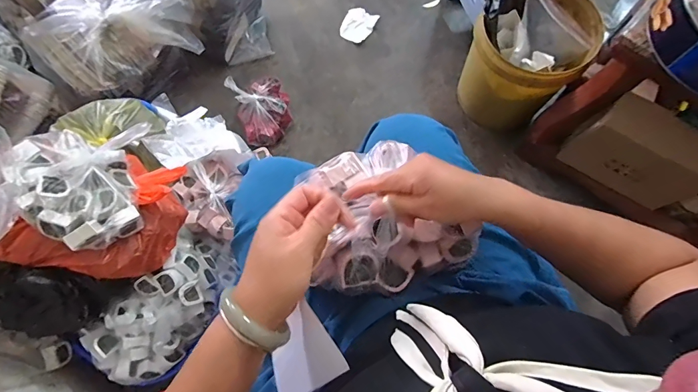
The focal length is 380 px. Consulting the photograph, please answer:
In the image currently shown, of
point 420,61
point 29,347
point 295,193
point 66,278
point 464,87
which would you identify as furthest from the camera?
point 420,61

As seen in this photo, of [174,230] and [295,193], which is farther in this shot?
[174,230]

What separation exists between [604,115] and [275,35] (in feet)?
3.27

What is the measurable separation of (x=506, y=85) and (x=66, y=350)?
1151 mm

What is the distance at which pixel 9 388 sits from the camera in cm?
66.0

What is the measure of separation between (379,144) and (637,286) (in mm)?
316

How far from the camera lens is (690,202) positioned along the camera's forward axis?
87.7 centimetres

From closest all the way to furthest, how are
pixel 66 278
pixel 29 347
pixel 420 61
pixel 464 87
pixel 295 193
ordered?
pixel 295 193, pixel 66 278, pixel 29 347, pixel 464 87, pixel 420 61

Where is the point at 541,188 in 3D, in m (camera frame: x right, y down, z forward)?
(0.548, -0.020, 1.076)

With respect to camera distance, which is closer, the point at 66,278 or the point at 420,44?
the point at 66,278

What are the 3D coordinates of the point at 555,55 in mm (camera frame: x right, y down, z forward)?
(535, -365, 983)

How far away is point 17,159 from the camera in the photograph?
2.042ft

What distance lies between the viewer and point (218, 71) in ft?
4.04

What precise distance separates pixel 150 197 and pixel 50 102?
0.59m

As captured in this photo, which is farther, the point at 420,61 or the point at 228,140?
the point at 420,61

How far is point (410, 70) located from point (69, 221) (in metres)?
0.99

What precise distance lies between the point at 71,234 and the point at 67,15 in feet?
2.32

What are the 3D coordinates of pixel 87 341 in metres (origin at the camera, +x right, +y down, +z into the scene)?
(-0.520, 0.290, 0.735)

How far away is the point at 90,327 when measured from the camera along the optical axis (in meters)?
0.73

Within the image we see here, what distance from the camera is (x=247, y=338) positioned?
297mm

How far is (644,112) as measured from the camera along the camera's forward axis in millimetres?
770

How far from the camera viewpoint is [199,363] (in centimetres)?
29.4

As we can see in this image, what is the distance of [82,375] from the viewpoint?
0.80 metres
